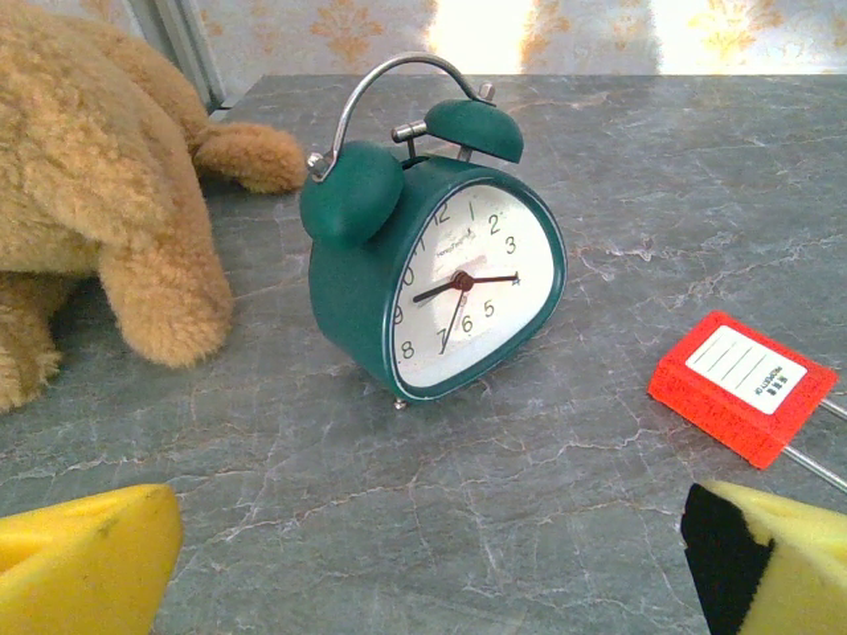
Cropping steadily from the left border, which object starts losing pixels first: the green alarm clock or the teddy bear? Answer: the teddy bear
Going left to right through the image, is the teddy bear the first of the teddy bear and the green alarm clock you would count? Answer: yes
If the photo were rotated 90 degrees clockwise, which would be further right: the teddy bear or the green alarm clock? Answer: the teddy bear
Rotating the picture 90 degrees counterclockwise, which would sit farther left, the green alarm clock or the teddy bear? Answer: the teddy bear
